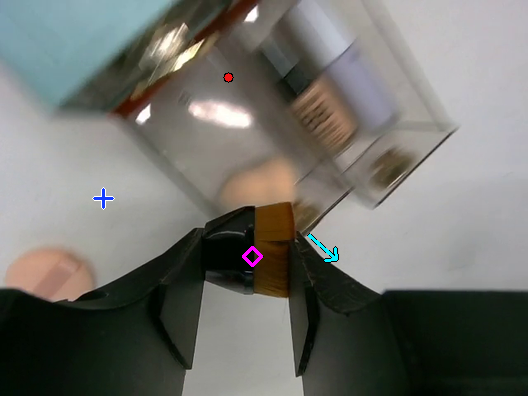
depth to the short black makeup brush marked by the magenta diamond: 13.2 cm.
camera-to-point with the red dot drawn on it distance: 24.4 cm.
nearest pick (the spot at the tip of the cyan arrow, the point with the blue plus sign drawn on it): The point with the blue plus sign drawn on it.
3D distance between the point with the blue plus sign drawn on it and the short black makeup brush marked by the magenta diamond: 16.2 cm.
